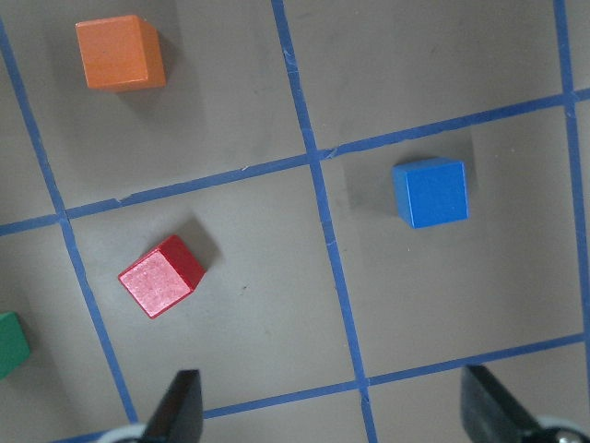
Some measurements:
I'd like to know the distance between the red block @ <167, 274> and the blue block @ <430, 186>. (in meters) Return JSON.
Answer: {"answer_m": 0.235}
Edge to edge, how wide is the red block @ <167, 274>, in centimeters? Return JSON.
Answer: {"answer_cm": 6.4}
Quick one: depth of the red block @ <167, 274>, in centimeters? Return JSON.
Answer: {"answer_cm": 37.1}
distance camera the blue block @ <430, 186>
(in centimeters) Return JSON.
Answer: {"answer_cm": 35.2}
